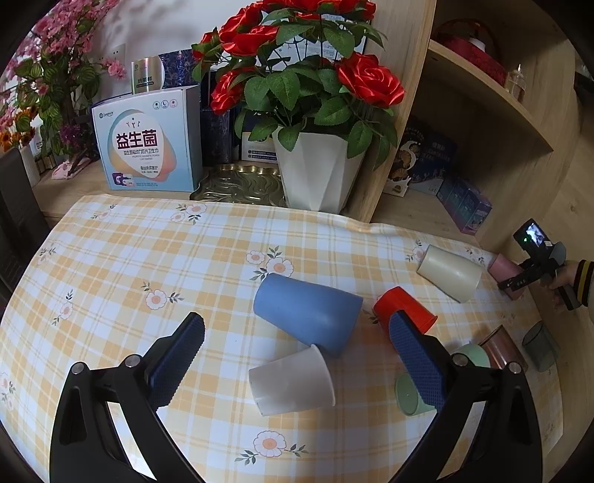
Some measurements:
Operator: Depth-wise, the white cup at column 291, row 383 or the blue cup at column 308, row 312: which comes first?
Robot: The white cup is closer to the camera.
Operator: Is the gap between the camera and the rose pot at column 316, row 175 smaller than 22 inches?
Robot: yes
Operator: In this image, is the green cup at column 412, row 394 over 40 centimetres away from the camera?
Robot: no
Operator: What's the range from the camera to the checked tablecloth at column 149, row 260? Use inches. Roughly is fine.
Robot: Its depth is about 11 inches.
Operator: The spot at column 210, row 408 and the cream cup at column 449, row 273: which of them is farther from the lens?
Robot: The cream cup at column 449, row 273 is the farther one.
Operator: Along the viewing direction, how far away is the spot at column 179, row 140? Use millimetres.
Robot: Its depth is about 376 millimetres.
